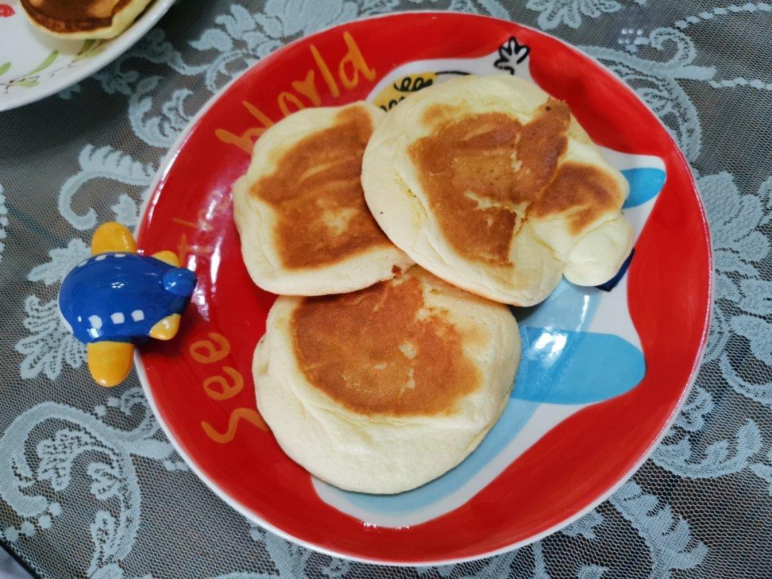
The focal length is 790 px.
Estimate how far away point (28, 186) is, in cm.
33.8
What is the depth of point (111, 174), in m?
0.335
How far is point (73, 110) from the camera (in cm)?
34.5
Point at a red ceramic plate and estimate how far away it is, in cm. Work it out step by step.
Position in the image: (566, 337)
Opposite edges: (141, 244), (701, 348)
Span in pixels = sqrt((701 - 141)**2 + (348 - 244)**2) = 570 px
True span ~ 20.9 cm
Distance = focal length * true span / span in pixels = 790 * 20.9 / 570 = 29.0 cm
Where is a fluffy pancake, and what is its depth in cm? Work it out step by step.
Position in the image: (496, 189)
Opposite edges: (374, 133), (628, 253)
Span in pixels = sqrt((628 - 374)**2 + (253 - 133)**2) = 281 px
True span ~ 10.1 cm
Distance = focal length * true span / span in pixels = 790 * 10.1 / 281 = 28.4 cm
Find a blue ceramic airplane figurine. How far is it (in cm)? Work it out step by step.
Position in the image: (122, 301)
Opposite edges: (93, 375), (136, 244)
Span in pixels = sqrt((136 - 93)**2 + (375 - 244)**2) = 138 px
True span ~ 4.7 cm
Distance = focal length * true span / span in pixels = 790 * 4.7 / 138 = 26.9 cm
